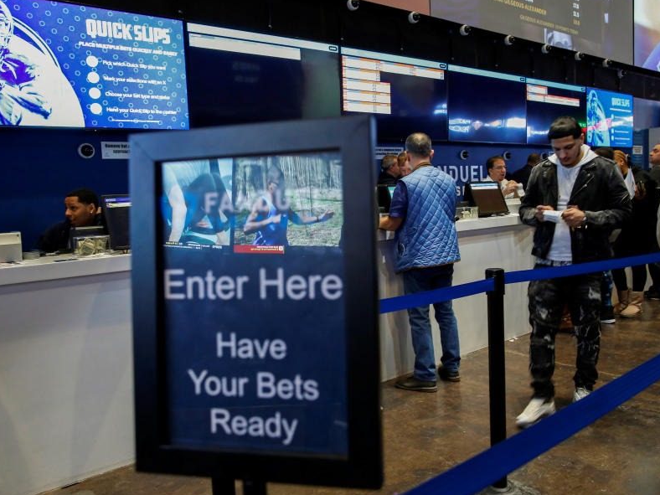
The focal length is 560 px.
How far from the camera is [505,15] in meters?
6.18

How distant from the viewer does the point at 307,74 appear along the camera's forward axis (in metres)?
4.88

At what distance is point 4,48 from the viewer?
11.4 ft

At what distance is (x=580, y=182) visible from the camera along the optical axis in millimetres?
2712

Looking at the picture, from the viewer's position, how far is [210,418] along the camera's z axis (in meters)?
0.76

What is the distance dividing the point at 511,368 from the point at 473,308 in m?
0.56

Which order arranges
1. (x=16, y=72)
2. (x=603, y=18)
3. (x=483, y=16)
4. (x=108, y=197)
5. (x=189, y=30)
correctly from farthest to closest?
(x=603, y=18), (x=483, y=16), (x=189, y=30), (x=16, y=72), (x=108, y=197)

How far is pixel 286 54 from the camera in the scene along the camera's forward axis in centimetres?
476

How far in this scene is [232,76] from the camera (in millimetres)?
4456

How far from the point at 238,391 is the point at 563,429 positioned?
25.4 inches

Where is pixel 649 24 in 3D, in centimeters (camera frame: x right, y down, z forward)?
(473, -329, 819)

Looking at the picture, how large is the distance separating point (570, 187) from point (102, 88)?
3.07 metres

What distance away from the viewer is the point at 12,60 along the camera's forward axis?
3.51 m

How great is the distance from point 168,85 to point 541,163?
8.90ft

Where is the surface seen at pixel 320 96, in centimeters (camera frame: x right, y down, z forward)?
(-8, -133, 495)

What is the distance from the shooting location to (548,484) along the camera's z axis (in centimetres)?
221

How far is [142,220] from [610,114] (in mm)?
8879

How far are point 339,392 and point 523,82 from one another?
22.8 ft

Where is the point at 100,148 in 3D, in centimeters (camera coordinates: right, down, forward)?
(-169, -73, 416)

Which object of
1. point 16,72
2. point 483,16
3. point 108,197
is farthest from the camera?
point 483,16

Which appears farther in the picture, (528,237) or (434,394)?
(528,237)

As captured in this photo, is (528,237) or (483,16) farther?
(483,16)

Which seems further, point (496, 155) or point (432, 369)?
point (496, 155)
